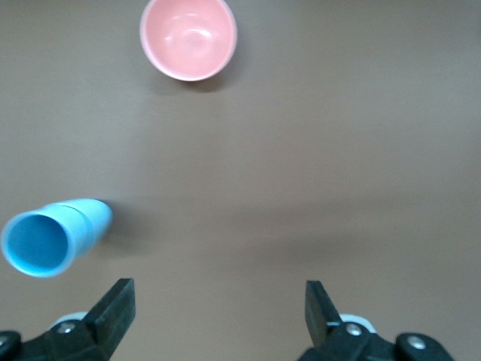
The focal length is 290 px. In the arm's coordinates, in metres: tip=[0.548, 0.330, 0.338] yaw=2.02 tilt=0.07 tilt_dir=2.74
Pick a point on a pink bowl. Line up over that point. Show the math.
Pink bowl: at (188, 35)
Where the gripper would land: (223, 203)
Error right in the picture ≈ -0.051 m
Error up in the picture ≈ 0.277 m
Picture right, in the arm's axes = (cos(yaw), sin(yaw)) = (cos(2.02), sin(2.02)) = (-0.434, 0.901)
Picture up, in the arm's axes = (-sin(yaw), cos(yaw)) = (-0.901, -0.434)
Move = error right × picture right + error up × picture up = -0.051 × (-0.434, 0.901) + 0.277 × (-0.901, -0.434) = (-0.227, -0.166) m
New position = tip + move = (0.548, 0.330) + (-0.227, -0.166) = (0.321, 0.164) m
Length of the move = √((-0.227)² + (-0.166)²) = 0.281 m
Lined up to begin with (within 0.02 m)? 0.281 ≥ 0.02, so no
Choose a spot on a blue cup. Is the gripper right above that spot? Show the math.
Blue cup: at (43, 238)
Where the gripper would land: (223, 203)
Error right in the picture ≈ -0.242 m
Error up in the picture ≈ -0.027 m
Picture right, in the arm's axes = (cos(yaw), sin(yaw)) = (cos(2.02), sin(2.02)) = (-0.434, 0.901)
Picture up, in the arm's axes = (-sin(yaw), cos(yaw)) = (-0.901, -0.434)
Move = error right × picture right + error up × picture up = -0.242 × (-0.434, 0.901) + (-0.027) × (-0.901, -0.434) = (0.129, -0.206) m
New position = tip + move = (0.548, 0.330) + (0.129, -0.206) = (0.677, 0.124) m
Length of the move = √(0.129² + (-0.206)²) = 0.243 m
Lined up (within 0.02 m)? 0.243 ≥ 0.02, so no
